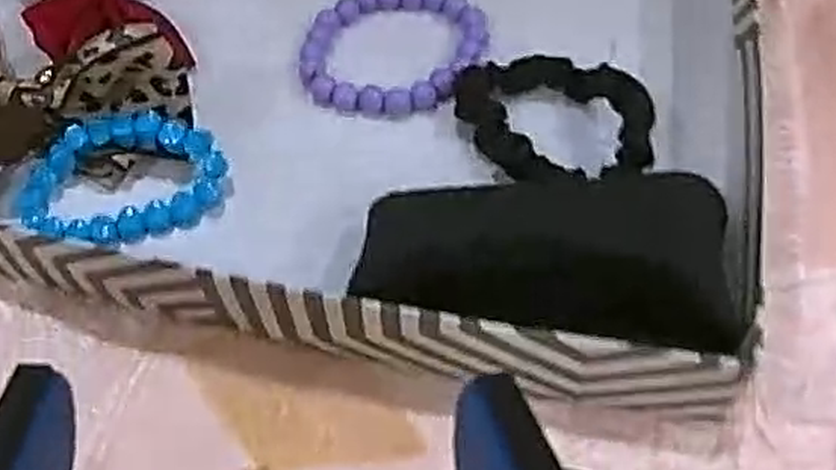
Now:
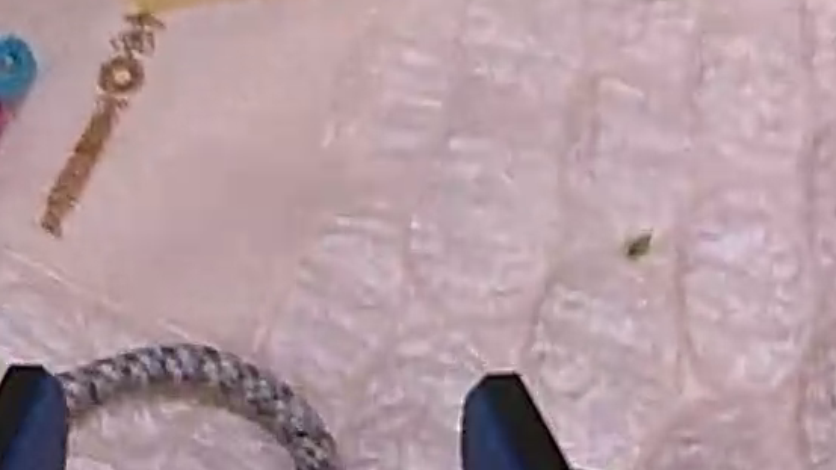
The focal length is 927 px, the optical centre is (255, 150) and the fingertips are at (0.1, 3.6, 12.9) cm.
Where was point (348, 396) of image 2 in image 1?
out of view
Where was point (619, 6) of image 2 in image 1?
[682, 468]
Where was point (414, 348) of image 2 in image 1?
out of view
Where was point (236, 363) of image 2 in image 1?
out of view
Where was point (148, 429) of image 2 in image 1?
out of view
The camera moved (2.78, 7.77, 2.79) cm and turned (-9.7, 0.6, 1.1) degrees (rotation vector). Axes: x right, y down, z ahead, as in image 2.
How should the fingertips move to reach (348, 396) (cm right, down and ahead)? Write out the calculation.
Match in image 1: out of view, so can't triangulate
Depth by eye ~ 15.9 cm
Right of the camera = (x - centre x) * depth / focal length = (348 - 255) * 15.9 / 927 = 1.6 cm
Down from the camera = (y - centre y) * depth / focal length = (396 - 150) * 15.9 / 927 = 4.2 cm
From the fingertips = (right, down, depth) - fingertips = (1.6, 4.2, 15.9) - (0.1, 3.6, 12.9) = (1.5, 0.6, 3.0) cm
Between the fingers? no
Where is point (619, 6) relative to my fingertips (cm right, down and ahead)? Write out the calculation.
Match in image 1: (682, 468)
Lens distortion: too large to triangulate
Depth by eye ~ 19.9 cm
Right of the camera ~ 8.3 cm
Down from the camera ~ -3.3 cm
From the fingertips = (right, down, depth) - fingertips = (8.3, -3.3, 19.9) - (0.1, 3.6, 12.9) = (8.2, -6.9, 7.0) cm
Between the fingers? no
